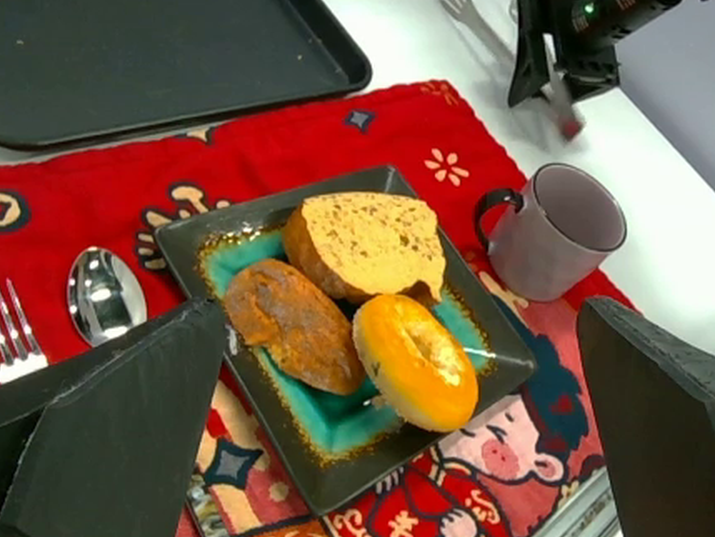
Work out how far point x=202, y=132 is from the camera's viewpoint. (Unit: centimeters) Depth: 50.4 centimeters.
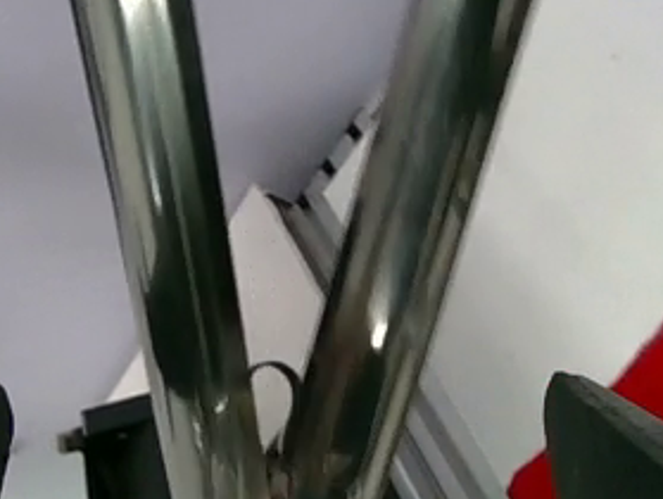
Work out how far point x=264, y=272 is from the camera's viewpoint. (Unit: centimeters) Depth: 60.3 centimeters.
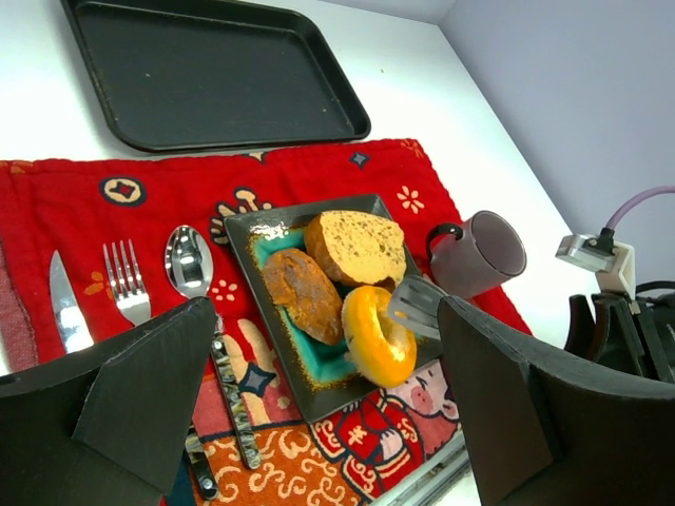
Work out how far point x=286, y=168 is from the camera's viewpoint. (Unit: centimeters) Depth: 47.4 centimeters.
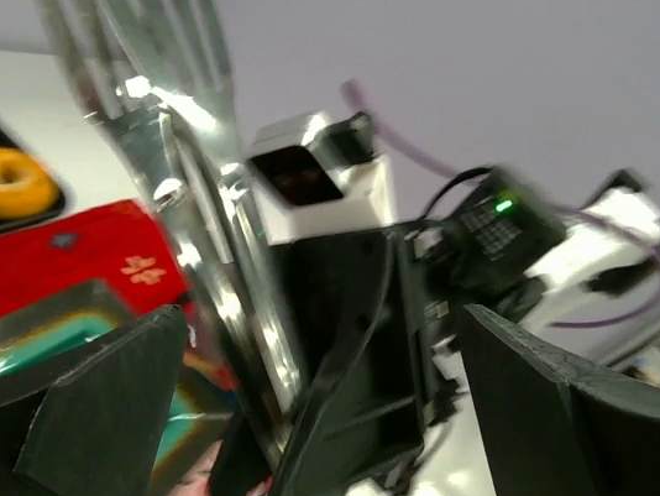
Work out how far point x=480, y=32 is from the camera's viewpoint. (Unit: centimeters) Depth: 73.7 centimeters.
